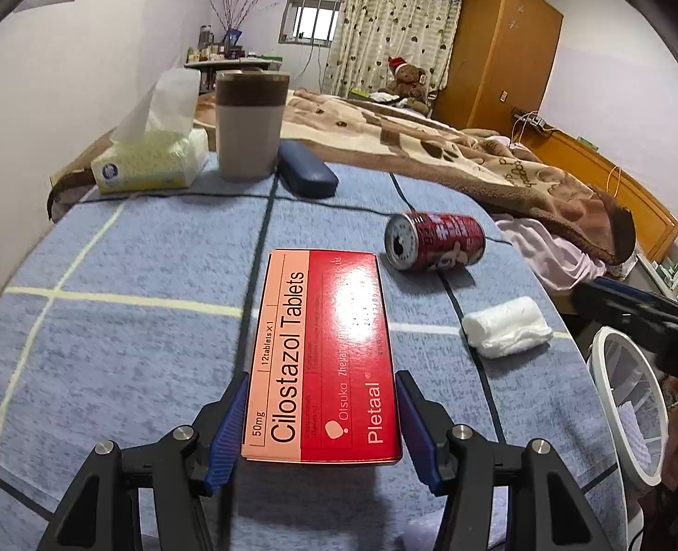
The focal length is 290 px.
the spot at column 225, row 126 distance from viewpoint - 27 cm
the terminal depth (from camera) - Not found
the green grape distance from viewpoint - Not in view
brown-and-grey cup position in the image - column 248, row 125
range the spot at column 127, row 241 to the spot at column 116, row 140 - 16 cm
